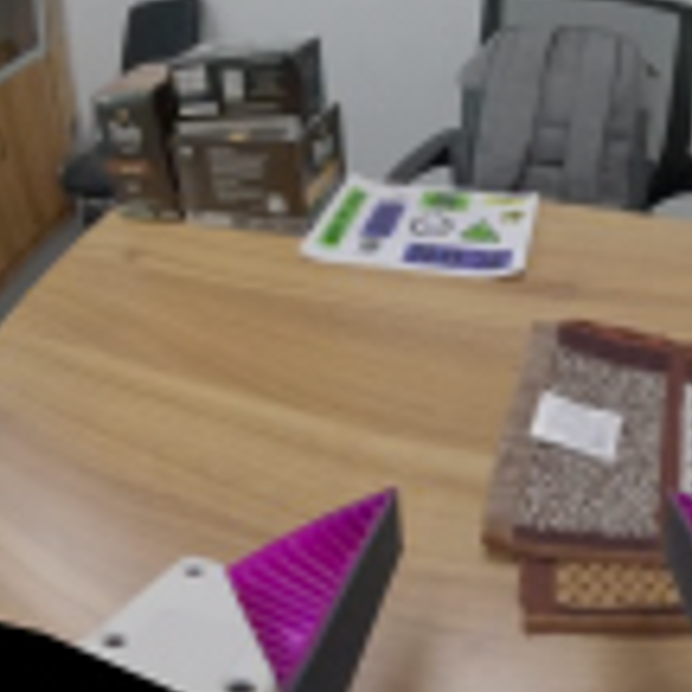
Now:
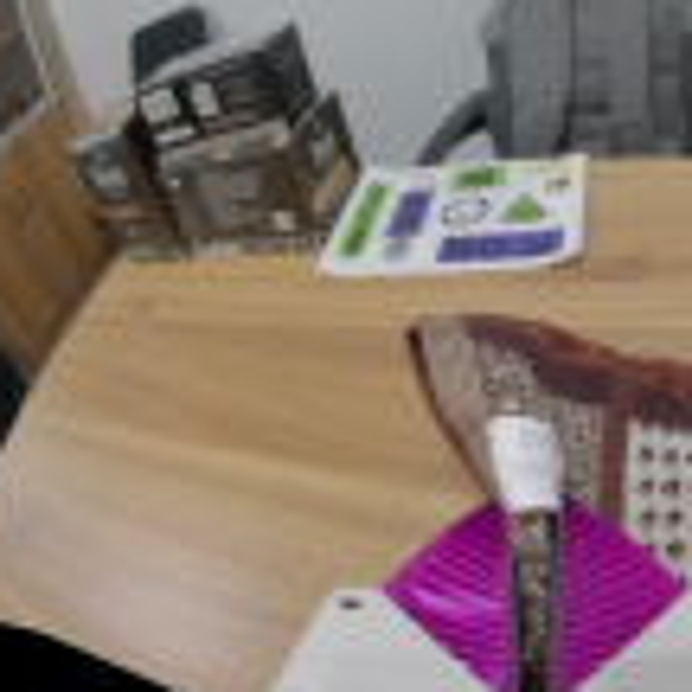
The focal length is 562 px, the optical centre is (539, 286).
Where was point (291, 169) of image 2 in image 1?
[294, 161]
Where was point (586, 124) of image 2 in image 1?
[540, 175]
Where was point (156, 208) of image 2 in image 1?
[162, 170]
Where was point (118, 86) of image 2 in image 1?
[111, 55]
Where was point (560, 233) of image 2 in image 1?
[508, 255]
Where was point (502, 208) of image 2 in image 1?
[462, 228]
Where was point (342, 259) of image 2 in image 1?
[322, 246]
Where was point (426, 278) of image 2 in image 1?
[391, 273]
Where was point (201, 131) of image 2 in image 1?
[224, 111]
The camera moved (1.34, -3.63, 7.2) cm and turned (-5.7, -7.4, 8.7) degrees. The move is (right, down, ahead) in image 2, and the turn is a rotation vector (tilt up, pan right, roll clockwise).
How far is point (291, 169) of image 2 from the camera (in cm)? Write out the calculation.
Same point in image 1: (294, 161)
Lens distortion: too large to triangulate
Depth by eye ≈ 37.2 cm
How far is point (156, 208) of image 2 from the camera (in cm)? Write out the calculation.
Same point in image 1: (162, 170)
Lens distortion: too large to triangulate
Depth by eye ≈ 39.8 cm
